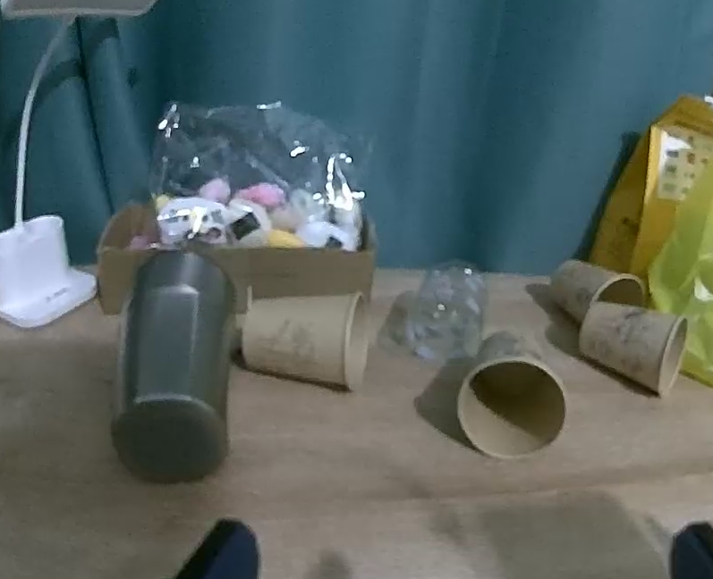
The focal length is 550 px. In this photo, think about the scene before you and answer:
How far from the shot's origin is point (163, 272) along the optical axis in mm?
367

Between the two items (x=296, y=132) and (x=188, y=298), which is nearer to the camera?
(x=188, y=298)

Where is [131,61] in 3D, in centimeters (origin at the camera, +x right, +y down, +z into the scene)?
(-23.0, -23.2, 48.4)

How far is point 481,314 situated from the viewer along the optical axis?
0.436 meters

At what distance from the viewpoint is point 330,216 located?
0.524 meters

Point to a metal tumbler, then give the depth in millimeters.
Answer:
[173, 367], 293 millimeters

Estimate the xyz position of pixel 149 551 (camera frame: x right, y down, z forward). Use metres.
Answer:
(-0.117, 0.133, 0.256)

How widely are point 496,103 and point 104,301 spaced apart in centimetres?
43.9

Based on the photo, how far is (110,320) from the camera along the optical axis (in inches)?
18.75

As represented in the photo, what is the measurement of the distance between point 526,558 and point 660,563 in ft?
0.279

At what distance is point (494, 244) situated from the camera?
0.624 metres

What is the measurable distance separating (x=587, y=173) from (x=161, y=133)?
1.460ft

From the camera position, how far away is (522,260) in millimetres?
627

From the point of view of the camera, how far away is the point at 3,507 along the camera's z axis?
0.880 ft

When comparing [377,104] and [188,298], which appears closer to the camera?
[188,298]

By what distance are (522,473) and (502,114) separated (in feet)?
1.274

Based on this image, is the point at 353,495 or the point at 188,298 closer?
the point at 353,495

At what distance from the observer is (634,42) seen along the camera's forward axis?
0.505m
